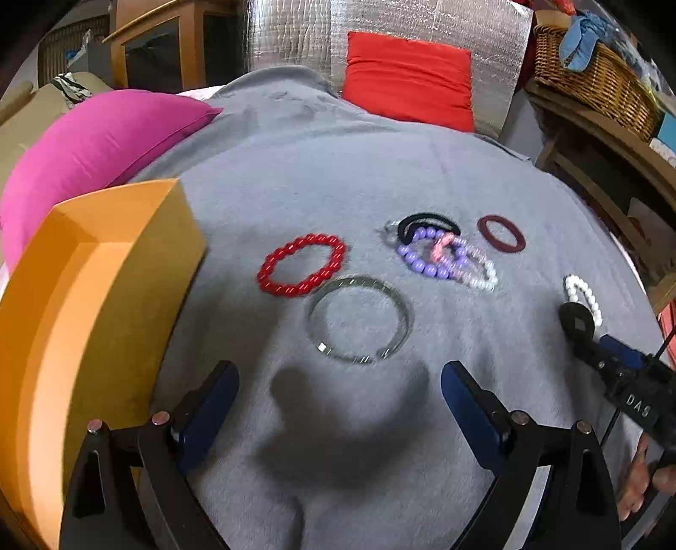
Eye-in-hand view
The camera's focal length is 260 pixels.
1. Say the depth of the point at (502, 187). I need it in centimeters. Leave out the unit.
31.2
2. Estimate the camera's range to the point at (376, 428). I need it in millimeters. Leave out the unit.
114
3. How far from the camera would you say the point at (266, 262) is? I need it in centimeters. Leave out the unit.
18.6
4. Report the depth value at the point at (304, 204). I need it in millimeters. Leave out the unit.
237
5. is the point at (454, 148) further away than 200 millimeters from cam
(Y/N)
Y
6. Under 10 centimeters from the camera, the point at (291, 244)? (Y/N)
N
